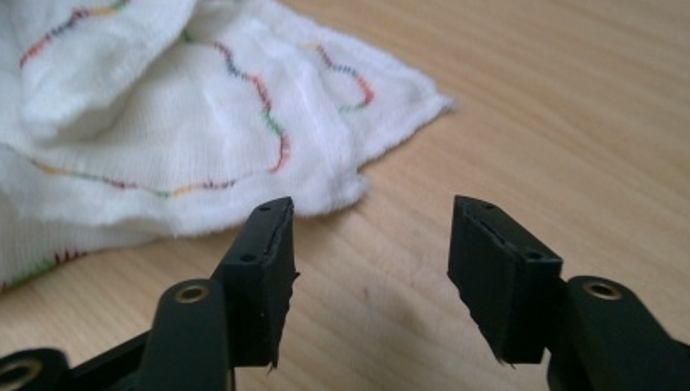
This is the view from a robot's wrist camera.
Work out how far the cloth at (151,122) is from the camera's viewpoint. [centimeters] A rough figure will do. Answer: Roughly 15 centimeters from the viewpoint.
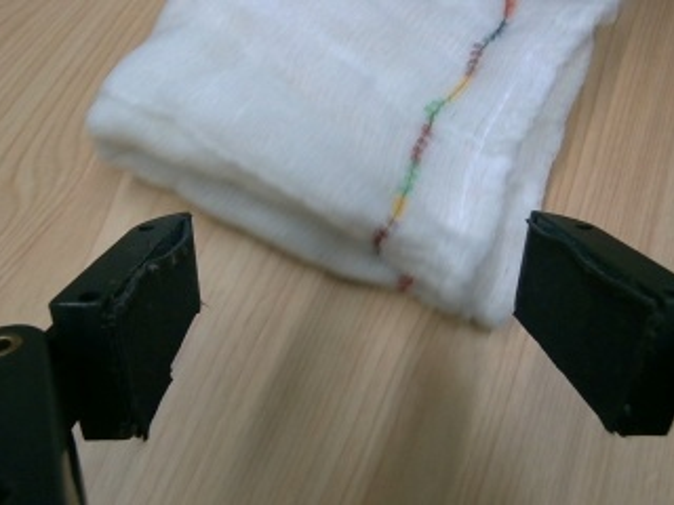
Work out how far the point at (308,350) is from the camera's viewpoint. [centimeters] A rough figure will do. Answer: Roughly 13 centimeters from the viewpoint.
